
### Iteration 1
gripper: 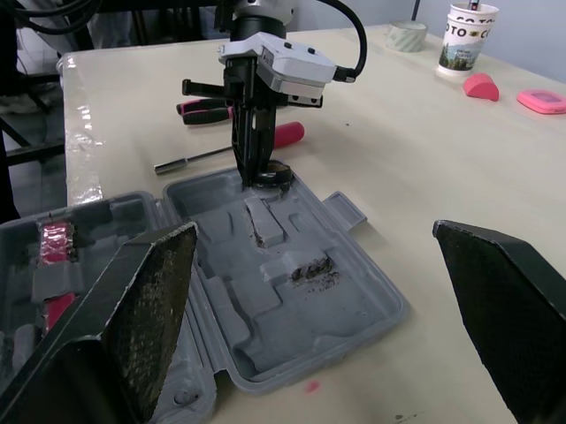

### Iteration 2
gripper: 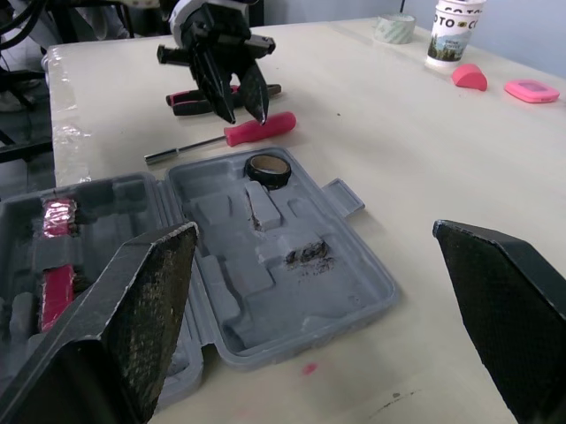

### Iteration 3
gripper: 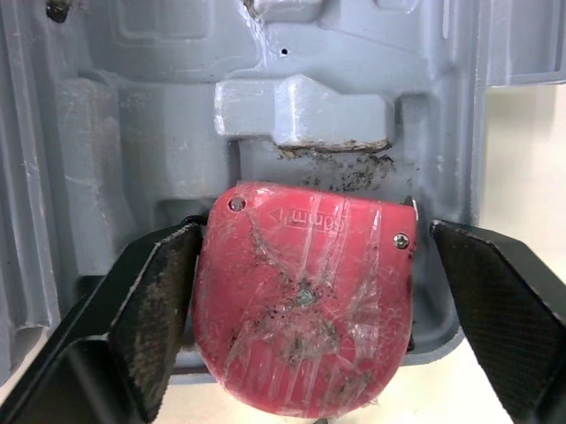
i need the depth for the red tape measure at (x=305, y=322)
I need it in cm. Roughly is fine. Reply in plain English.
I'd say 8 centimetres.
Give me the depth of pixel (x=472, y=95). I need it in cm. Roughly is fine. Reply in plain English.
I'd say 9 centimetres.
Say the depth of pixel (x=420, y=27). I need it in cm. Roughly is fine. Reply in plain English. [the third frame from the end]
I'd say 66 centimetres.
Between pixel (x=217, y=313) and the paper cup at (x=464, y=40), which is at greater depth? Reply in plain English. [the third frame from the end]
The paper cup at (x=464, y=40), it's more distant.
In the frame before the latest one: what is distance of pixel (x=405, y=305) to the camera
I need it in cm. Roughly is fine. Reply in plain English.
Estimated at 23 centimetres.
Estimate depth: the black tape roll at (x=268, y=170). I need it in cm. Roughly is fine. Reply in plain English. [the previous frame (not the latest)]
That's 33 centimetres.
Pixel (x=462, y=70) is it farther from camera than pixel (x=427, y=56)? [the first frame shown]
No
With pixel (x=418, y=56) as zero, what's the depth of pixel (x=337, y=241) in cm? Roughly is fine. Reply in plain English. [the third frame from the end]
Just about -38 centimetres.
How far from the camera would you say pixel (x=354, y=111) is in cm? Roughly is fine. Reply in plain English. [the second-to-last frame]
It's about 44 centimetres away.
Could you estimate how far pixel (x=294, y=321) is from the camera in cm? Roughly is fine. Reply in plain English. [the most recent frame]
Roughly 8 centimetres from the viewpoint.
